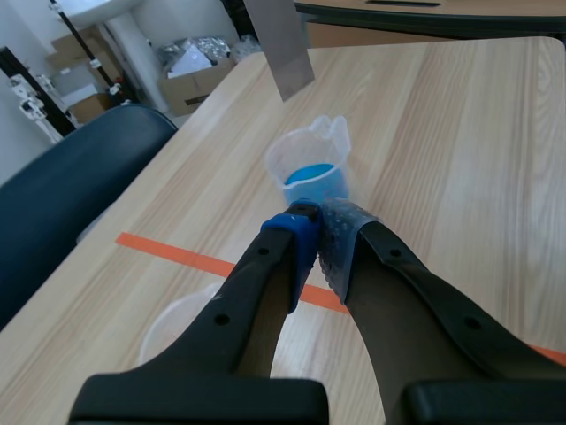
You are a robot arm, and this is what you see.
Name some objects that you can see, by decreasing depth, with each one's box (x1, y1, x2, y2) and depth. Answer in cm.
1. clear plastic bag: [232, 35, 263, 62], 221.6 cm
2. cardboard box: [159, 58, 234, 116], 218.4 cm
3. cardboard box: [51, 26, 121, 68], 208.9 cm
4. cardboard box: [69, 94, 113, 124], 203.7 cm
5. white pedestal sink: [58, 0, 169, 112], 199.6 cm
6. dark blue chair: [0, 104, 177, 329], 57.3 cm
7. translucent plastic cup: [264, 115, 351, 204], 44.2 cm
8. translucent plastic cup: [138, 282, 222, 365], 39.3 cm

